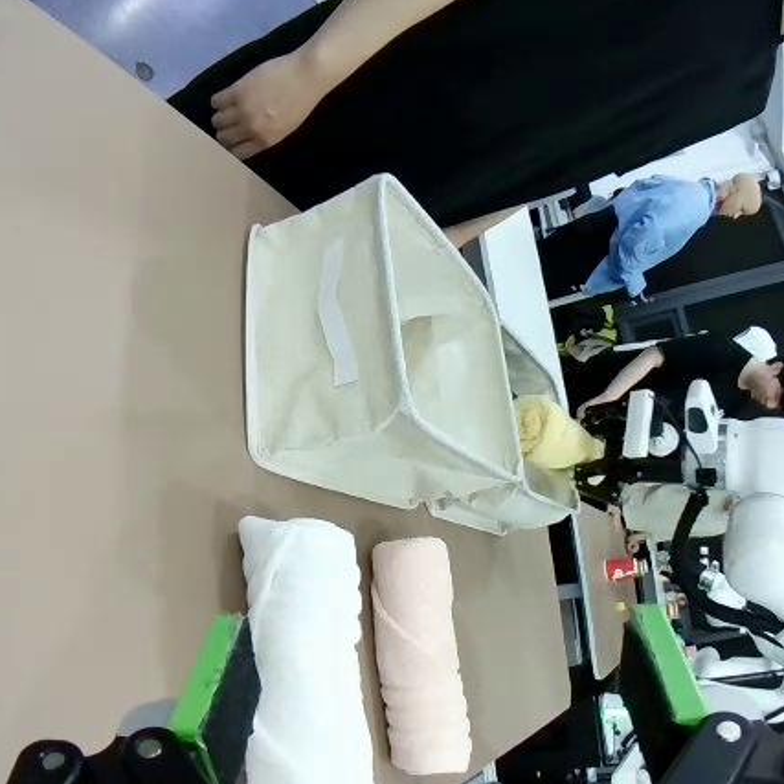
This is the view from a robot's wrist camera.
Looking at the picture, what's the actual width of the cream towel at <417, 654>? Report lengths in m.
0.074 meters
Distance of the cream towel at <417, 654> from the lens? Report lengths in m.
0.553 meters
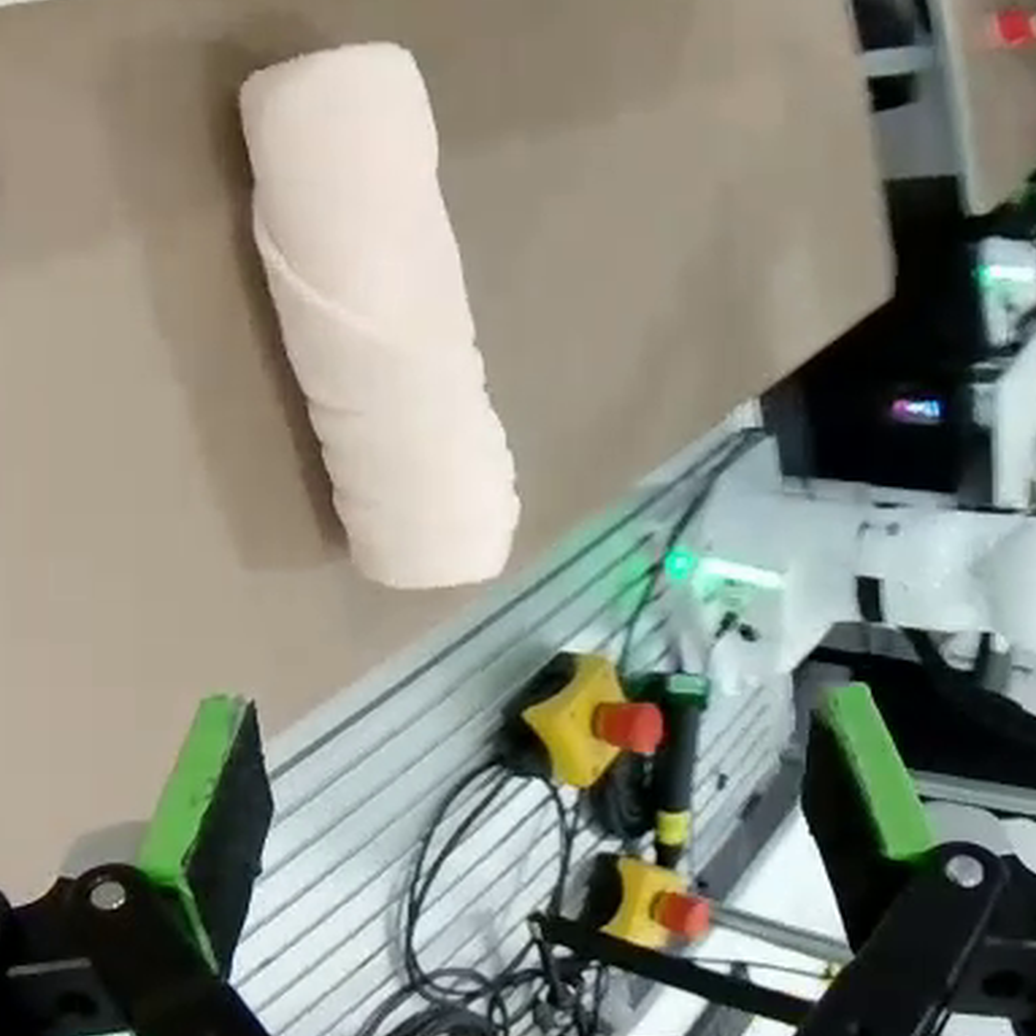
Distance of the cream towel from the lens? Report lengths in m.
0.358 meters
